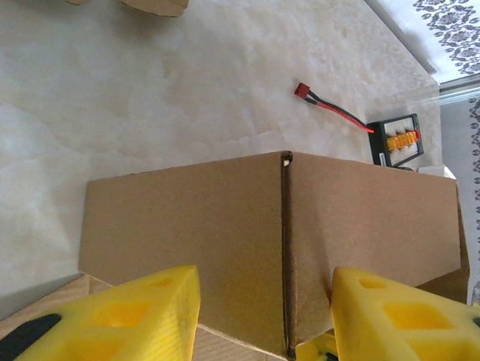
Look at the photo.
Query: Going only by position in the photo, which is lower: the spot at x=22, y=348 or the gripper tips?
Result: the spot at x=22, y=348
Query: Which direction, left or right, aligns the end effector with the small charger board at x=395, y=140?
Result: right
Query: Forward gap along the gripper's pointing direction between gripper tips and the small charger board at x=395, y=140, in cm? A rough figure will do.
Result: 34 cm
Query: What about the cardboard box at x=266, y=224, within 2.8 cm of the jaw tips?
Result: yes
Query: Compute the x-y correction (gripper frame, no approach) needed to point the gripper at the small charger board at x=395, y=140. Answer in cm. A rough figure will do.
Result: right by 18 cm / down by 10 cm
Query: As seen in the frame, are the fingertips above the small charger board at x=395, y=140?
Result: no
